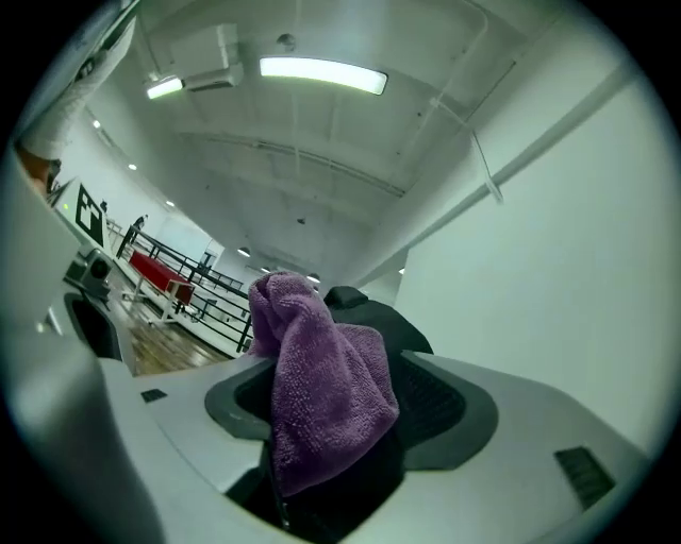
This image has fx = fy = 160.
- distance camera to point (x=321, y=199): 125.1 inches
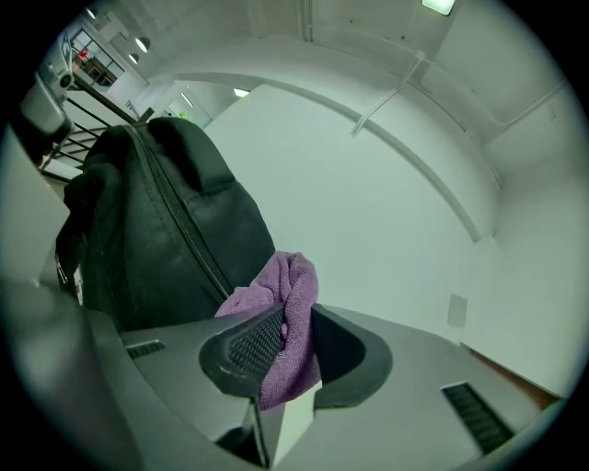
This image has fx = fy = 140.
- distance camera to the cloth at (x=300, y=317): 3.6 inches
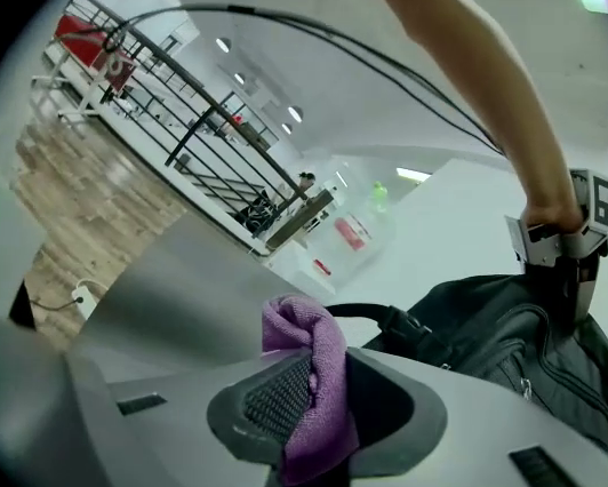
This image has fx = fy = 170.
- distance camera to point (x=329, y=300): 34.2 inches
